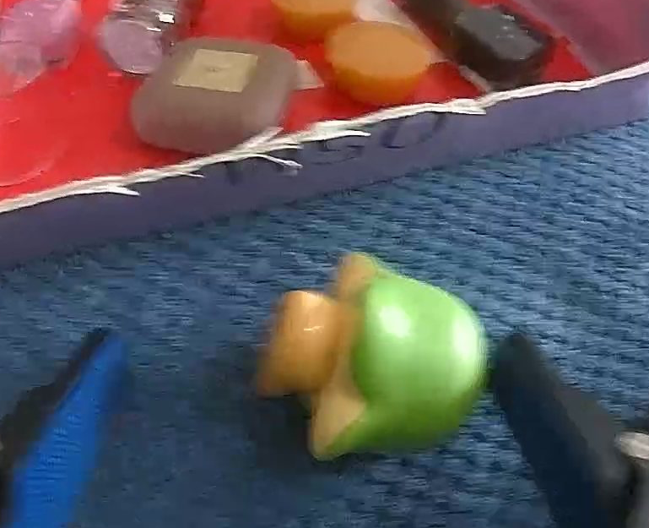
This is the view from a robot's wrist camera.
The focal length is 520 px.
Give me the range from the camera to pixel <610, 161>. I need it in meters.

0.174 m

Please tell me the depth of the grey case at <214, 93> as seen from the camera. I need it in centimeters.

14.9 cm

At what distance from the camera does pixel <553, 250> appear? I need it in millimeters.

151 mm

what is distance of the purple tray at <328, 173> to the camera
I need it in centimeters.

13.8 cm

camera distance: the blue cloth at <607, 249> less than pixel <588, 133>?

yes

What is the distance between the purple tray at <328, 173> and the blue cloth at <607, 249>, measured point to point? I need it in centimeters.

9.4 cm

